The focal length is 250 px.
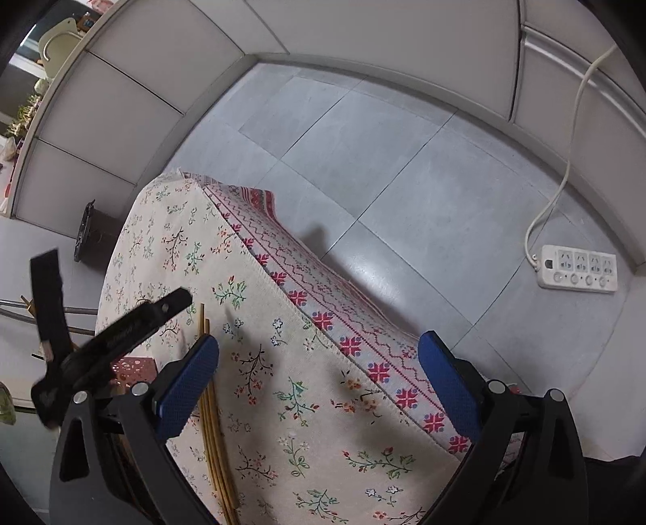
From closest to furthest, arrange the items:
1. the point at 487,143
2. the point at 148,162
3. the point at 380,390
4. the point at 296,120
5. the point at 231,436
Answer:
the point at 380,390 → the point at 231,436 → the point at 487,143 → the point at 296,120 → the point at 148,162

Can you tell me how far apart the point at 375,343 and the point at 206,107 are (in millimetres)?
1243

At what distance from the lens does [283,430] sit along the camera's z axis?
0.181m

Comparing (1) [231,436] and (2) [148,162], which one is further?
(2) [148,162]

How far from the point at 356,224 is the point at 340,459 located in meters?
0.418

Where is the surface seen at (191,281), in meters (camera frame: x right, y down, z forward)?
(-0.154, 0.017, 0.274)

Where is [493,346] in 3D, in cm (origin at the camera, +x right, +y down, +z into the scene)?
(29.8, 13.5, 33.2)

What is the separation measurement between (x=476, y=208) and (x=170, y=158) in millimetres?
1252

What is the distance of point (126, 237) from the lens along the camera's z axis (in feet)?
1.260

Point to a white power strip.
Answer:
(579,269)

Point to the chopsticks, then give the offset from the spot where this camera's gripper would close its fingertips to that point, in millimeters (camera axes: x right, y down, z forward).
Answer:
(212, 424), offset (-117, 135, 84)

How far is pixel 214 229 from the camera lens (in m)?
0.270

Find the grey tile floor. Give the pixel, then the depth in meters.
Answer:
(404, 162), 0.472 meters

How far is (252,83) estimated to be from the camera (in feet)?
2.753

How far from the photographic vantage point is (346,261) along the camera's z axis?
1.593 ft

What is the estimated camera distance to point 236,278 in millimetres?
228

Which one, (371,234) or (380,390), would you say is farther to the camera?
(371,234)

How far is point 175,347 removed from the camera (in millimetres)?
266

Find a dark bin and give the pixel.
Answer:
[91, 234]

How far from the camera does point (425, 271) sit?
0.414 metres

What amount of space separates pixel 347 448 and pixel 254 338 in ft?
0.406
